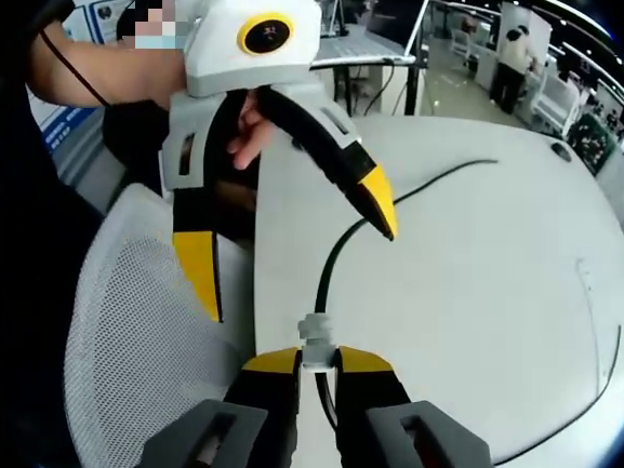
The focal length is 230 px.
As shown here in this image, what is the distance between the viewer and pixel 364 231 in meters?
0.30

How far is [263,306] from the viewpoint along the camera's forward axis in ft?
0.84

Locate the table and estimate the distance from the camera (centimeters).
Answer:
[473, 293], 23.0 centimeters

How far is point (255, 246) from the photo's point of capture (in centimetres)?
30.3

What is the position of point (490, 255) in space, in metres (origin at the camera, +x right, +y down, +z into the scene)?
(0.255, 0.029, 0.253)

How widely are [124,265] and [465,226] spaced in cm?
43.6

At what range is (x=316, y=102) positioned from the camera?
0.13 m

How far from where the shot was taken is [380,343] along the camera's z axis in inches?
8.59

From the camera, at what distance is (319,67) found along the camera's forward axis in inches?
14.63

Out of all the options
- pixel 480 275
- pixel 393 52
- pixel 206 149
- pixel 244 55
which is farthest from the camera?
pixel 393 52

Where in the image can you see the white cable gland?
[317, 334]

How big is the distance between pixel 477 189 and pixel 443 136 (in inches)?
6.35

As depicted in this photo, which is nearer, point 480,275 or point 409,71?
point 480,275

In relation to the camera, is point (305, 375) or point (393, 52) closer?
point (305, 375)

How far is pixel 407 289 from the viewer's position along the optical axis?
24.8 centimetres

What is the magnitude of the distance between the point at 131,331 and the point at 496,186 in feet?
1.93

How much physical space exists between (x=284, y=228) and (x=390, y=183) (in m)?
0.18

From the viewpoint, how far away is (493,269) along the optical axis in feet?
0.79

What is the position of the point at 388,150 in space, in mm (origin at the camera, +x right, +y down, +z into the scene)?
(142, -155, 389)
